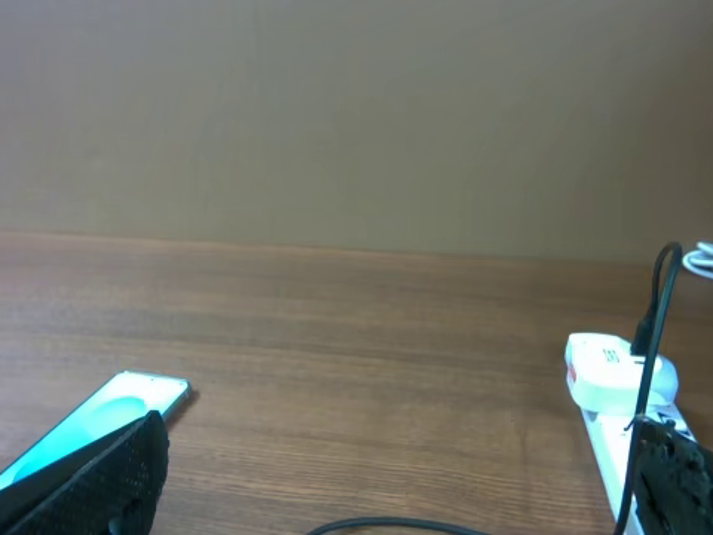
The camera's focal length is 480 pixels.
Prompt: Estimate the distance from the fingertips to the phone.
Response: 34.9 cm

